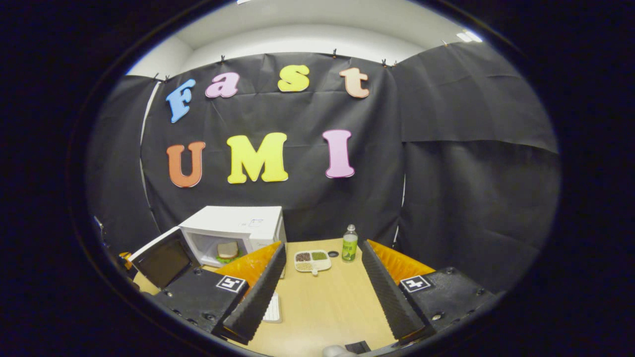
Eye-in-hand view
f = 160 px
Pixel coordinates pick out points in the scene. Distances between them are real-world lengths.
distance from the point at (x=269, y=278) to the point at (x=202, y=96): 1.155 m
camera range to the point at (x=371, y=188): 0.940 m
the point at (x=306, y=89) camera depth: 0.830 m
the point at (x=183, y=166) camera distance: 0.717 m
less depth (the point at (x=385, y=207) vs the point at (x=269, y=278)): the point at (x=269, y=278)
